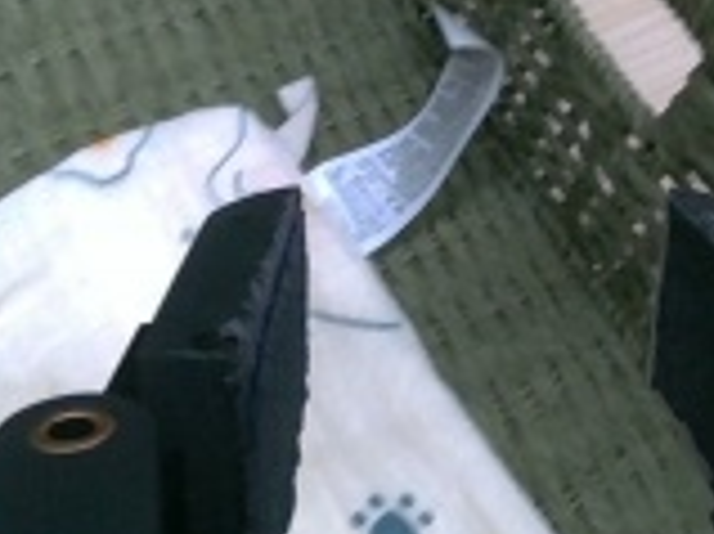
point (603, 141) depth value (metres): 0.238
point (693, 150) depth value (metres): 0.208
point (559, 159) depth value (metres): 0.261
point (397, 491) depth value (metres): 0.232
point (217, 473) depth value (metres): 0.071
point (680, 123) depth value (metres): 0.208
